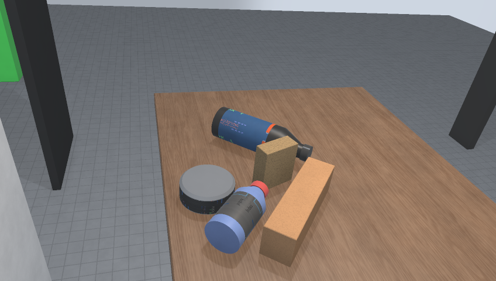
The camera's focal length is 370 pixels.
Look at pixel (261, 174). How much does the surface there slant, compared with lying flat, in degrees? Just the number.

89

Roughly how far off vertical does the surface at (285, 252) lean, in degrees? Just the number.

0

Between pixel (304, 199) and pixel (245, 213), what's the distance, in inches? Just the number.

3.4

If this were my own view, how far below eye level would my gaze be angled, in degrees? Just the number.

33

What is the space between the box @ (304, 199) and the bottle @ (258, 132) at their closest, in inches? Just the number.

1.0

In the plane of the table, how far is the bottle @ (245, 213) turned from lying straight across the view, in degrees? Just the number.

63

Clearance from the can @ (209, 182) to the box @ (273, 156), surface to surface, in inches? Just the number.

1.6

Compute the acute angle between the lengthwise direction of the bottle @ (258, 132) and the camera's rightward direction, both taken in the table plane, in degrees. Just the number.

29

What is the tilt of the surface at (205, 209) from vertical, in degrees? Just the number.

0

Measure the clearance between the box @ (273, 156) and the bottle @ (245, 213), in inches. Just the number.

0.9

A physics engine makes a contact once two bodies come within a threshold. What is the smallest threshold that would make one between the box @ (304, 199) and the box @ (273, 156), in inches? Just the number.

0.7

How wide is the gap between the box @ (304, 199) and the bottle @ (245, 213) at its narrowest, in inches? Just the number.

0.7

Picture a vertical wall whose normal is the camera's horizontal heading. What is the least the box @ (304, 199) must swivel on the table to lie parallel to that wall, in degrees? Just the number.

64

